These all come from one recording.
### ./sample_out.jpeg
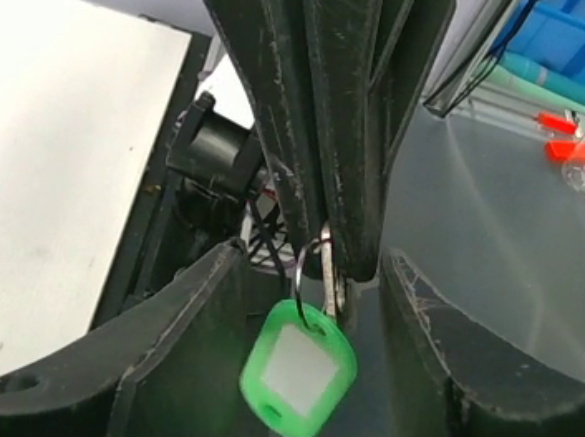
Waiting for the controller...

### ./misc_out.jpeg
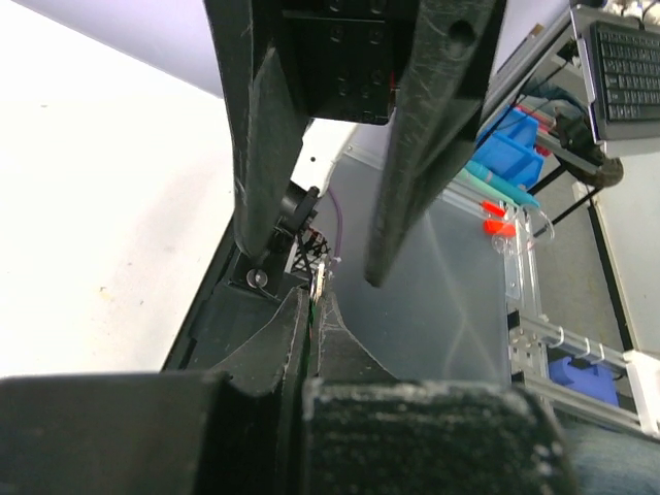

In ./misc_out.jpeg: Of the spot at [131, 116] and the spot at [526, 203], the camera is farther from the spot at [526, 203].
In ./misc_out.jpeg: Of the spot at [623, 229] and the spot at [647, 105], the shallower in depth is the spot at [647, 105].
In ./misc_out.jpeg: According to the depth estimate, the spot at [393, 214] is six inches from the camera.
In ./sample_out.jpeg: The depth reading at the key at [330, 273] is five inches.
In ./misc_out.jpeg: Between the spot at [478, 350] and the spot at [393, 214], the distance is twenty-five inches.
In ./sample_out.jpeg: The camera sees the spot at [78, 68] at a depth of twenty-seven inches.
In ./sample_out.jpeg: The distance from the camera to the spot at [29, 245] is twenty-two inches.
